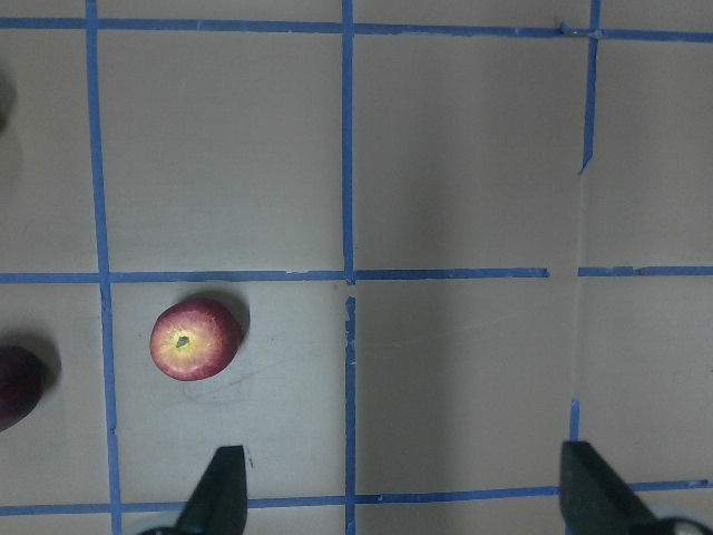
A person stands in front of the camera, facing it. Which of their hands, left or right, is farther from the red apple at 196,334?
left
Trimming the picture from its left side, which would disappear sooner: the red apple at 196,334 or the maroon apple at 20,368?
the maroon apple
